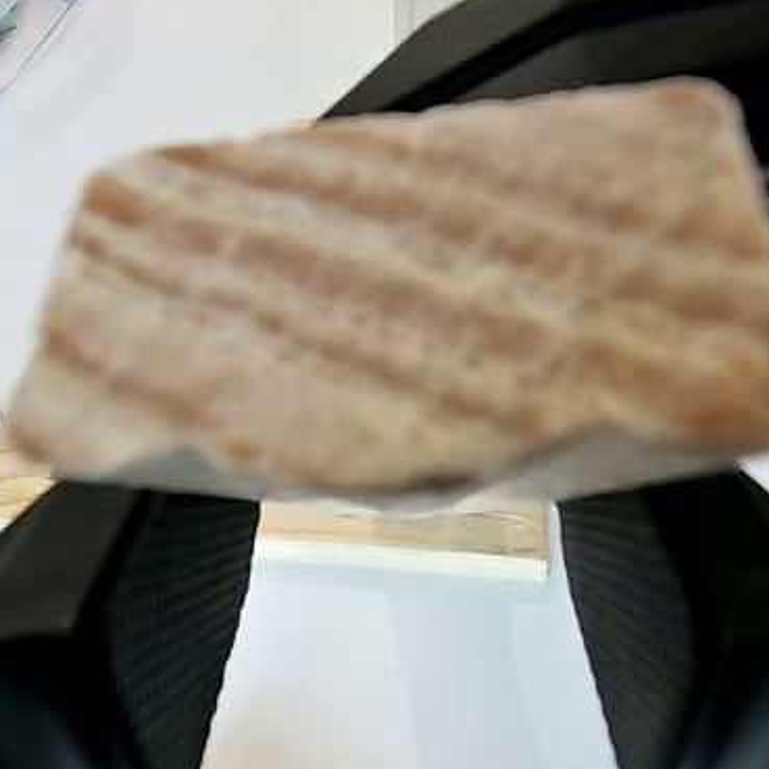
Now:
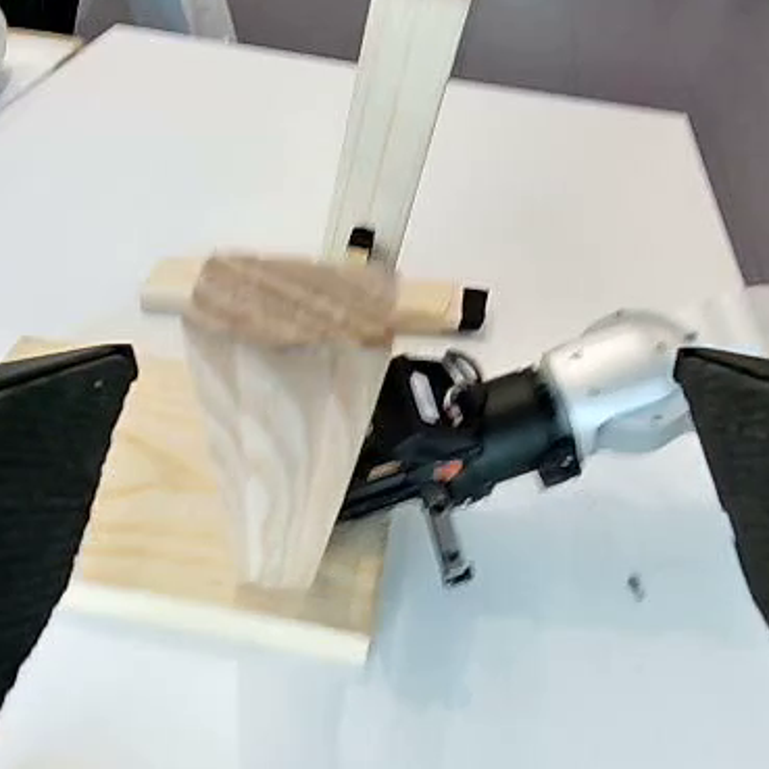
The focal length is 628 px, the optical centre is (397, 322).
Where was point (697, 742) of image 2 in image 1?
out of view
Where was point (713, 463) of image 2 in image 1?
on the gripper
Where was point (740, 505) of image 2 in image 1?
on the gripper
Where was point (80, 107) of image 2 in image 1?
out of view
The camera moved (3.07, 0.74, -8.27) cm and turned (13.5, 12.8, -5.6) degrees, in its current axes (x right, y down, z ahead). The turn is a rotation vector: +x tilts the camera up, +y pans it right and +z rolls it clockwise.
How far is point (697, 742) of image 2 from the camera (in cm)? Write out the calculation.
Match in image 1: out of view, so can't triangulate
Estimated depth ≈ 27.7 cm
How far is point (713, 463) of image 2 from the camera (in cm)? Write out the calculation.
Match in image 1: it moves with the camera, so can't triangulate
Estimated depth ≈ 8.9 cm
